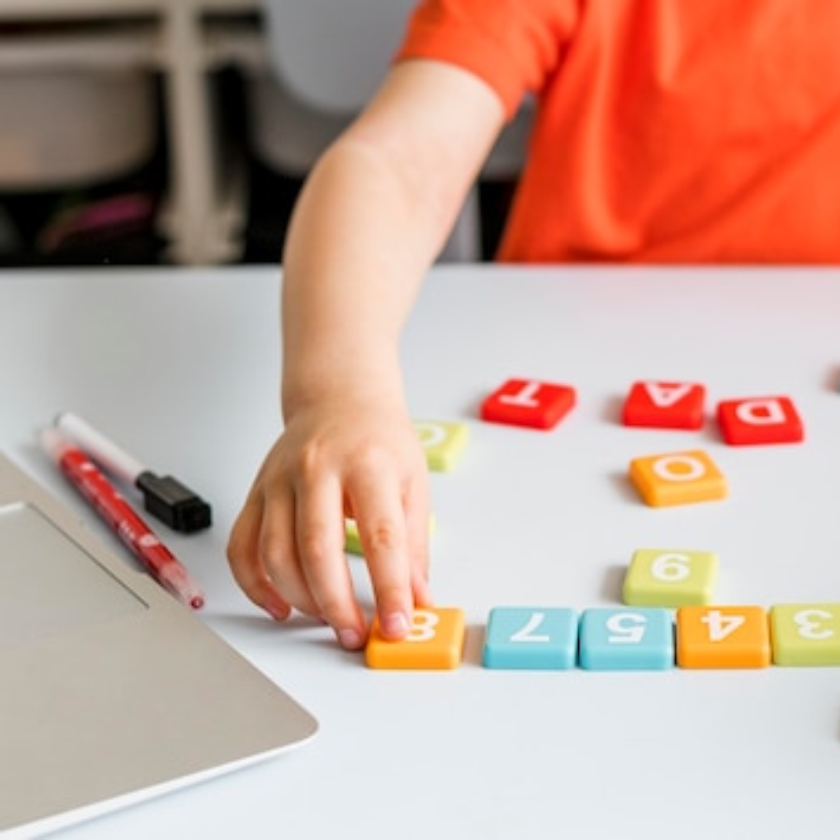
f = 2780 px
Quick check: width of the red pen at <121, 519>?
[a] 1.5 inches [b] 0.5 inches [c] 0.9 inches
b
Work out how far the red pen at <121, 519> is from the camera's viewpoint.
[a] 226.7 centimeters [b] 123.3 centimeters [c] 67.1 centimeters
b
